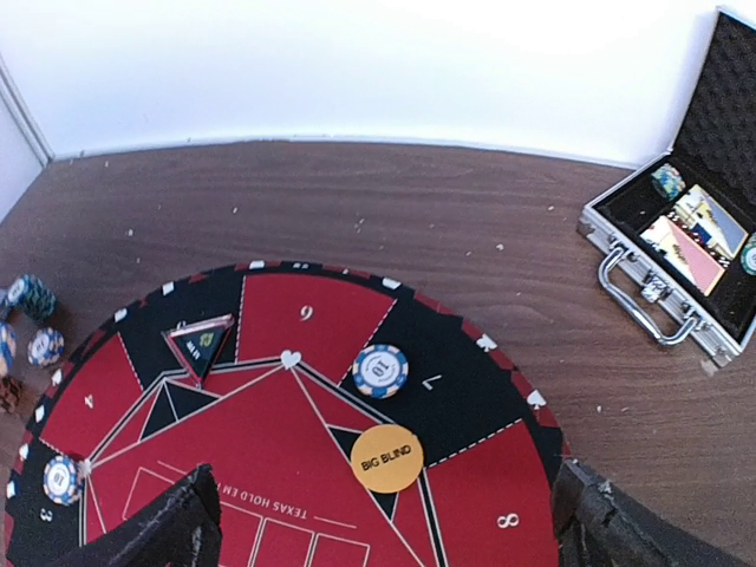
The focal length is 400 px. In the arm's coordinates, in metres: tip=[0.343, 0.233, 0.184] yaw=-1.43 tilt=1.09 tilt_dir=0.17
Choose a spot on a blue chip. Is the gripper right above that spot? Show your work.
Blue chip: at (379, 371)
Spot straight below the gripper: (407, 528)
Error right in the picture ≈ -0.016 m
Error up in the picture ≈ 0.111 m
Picture right, in the arm's axes = (cos(yaw), sin(yaw)) = (cos(-1.43), sin(-1.43)) = (0.140, -0.990)
Picture up, in the arm's axes = (-sin(yaw), cos(yaw)) = (0.990, 0.140)
Move = error right × picture right + error up × picture up = -0.016 × (0.140, -0.990) + 0.111 × (0.990, 0.140) = (0.108, 0.031) m
Goal = tip + move = (0.343, 0.233) + (0.108, 0.031) = (0.451, 0.264) m
Length of the move = √(0.108² + 0.031²) = 0.112 m
Lined up (within 0.02 m)? 0.112 ≥ 0.02, so no
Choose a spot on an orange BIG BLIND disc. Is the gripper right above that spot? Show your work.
Orange BIG BLIND disc: at (386, 458)
Spot straight below the gripper: (407, 528)
Error right in the picture ≈ -0.012 m
Error up in the picture ≈ 0.048 m
Picture right, in the arm's axes = (cos(yaw), sin(yaw)) = (cos(-1.43), sin(-1.43)) = (0.140, -0.990)
Picture up, in the arm's axes = (-sin(yaw), cos(yaw)) = (0.990, 0.140)
Move = error right × picture right + error up × picture up = -0.012 × (0.140, -0.990) + 0.048 × (0.990, 0.140) = (0.046, 0.019) m
Goal = tip + move = (0.343, 0.233) + (0.046, 0.019) = (0.389, 0.252) m
Length of the move = √(0.046² + 0.019²) = 0.050 m
Lined up (within 0.02 m)? 0.050 ≥ 0.02, so no
